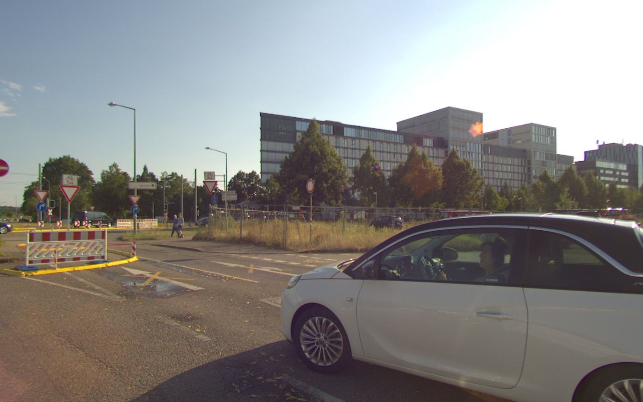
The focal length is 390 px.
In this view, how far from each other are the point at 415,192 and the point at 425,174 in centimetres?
335

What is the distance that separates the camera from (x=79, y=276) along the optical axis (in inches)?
393

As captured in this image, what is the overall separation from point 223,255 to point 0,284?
27.1ft

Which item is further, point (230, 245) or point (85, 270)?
point (230, 245)

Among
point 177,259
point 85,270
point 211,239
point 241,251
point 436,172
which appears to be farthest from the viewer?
point 436,172

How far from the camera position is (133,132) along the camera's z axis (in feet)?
96.2

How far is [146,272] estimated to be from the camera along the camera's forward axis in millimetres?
10535

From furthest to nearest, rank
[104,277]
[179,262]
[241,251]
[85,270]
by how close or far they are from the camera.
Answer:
[241,251]
[179,262]
[104,277]
[85,270]

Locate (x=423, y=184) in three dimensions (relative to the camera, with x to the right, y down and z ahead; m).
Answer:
(16.00, -2.50, 62.80)

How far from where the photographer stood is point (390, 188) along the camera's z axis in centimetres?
6623

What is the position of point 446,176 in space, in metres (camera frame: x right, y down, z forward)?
(21.93, -4.19, 70.52)

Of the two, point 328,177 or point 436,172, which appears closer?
point 328,177

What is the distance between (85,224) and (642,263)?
47683mm

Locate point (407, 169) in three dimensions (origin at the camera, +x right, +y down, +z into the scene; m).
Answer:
(14.07, -4.96, 65.12)

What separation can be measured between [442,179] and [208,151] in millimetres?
36619

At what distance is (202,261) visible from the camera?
1400cm

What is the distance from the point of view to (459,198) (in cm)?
6822

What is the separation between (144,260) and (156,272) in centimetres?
388

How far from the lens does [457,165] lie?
69.9 metres

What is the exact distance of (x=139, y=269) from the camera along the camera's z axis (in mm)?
11362

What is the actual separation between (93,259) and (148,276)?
6156 millimetres

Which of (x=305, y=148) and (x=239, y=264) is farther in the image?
(x=305, y=148)

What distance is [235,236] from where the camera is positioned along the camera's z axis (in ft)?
67.4
